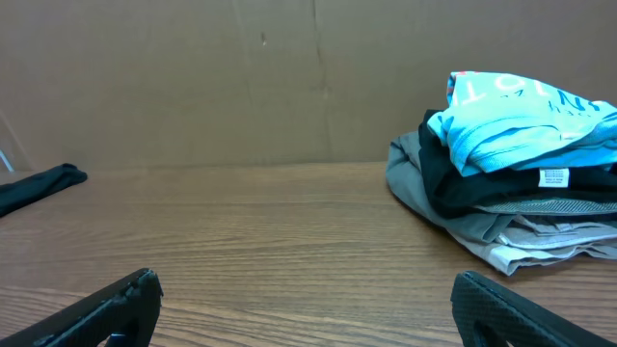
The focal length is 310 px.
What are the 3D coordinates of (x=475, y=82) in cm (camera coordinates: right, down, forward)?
(23.1, -12.2, 42.2)

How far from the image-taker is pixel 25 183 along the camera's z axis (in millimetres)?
684

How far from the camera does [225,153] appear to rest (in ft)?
2.306

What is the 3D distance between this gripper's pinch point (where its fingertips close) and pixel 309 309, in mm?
247

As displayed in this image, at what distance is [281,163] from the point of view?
2.235 feet

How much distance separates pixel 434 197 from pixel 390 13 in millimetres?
342

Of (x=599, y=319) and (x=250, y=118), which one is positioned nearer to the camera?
(x=599, y=319)

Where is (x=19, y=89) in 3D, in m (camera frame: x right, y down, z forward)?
(-0.675, -0.196, 0.731)

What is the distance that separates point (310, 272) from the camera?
0.367m

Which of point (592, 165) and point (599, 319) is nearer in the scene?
point (599, 319)

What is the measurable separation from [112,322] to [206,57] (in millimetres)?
618

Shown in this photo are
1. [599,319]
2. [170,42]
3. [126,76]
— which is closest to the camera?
[599,319]

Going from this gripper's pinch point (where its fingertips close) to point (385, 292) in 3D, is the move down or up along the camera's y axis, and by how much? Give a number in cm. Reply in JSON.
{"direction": "down", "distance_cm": 9.1}

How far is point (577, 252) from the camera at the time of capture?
0.321m

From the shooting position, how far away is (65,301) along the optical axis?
1.221 feet

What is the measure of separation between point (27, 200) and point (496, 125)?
840 mm

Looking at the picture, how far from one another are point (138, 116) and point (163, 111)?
6.8 cm

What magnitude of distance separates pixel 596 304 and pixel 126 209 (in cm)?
66.3

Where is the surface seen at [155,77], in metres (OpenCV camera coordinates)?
(-0.314, -0.199, 0.652)

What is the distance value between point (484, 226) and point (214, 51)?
0.543 metres

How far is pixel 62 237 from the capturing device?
1.662 feet

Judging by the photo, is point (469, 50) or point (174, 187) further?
point (174, 187)

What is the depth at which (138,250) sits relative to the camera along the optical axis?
45.0cm

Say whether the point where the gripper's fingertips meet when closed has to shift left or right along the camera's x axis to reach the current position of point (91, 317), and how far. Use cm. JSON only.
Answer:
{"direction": "left", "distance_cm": 4.5}

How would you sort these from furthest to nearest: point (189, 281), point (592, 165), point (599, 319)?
point (189, 281) > point (592, 165) > point (599, 319)

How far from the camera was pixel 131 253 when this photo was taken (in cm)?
44.7

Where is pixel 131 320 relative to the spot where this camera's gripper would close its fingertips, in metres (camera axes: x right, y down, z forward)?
(-0.045, 0.004, -0.015)
